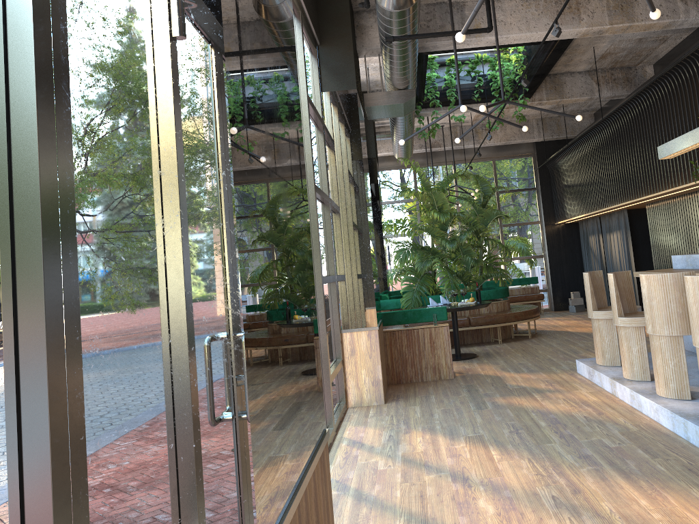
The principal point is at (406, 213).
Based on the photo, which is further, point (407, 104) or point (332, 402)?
point (407, 104)

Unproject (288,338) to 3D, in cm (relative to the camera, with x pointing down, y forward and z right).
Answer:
(36, 174, -34)

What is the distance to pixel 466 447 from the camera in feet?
14.6

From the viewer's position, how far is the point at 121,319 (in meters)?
1.29

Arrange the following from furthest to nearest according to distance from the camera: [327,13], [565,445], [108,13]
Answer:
[327,13], [565,445], [108,13]

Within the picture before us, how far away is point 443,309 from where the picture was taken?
285 inches

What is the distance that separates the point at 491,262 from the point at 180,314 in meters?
10.1

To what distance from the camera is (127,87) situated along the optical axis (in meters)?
1.34

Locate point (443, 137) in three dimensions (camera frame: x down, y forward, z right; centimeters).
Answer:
(-171, 1364, 81)

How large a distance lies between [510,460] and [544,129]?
10709mm

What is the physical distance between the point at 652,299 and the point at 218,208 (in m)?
4.25

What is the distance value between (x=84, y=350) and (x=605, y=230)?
11992 mm

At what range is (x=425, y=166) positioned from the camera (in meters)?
14.6

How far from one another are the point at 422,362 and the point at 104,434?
6067 millimetres

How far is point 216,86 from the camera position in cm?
134

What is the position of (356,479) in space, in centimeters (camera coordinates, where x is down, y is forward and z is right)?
(175, 398, -33)

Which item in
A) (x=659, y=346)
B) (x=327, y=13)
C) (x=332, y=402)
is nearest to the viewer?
(x=659, y=346)

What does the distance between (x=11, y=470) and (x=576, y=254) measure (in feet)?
45.7

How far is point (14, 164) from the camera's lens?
1.26 metres

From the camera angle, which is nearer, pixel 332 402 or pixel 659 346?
pixel 659 346

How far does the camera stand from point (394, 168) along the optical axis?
1461cm

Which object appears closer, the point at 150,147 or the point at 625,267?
the point at 150,147

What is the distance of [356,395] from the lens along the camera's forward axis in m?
6.13
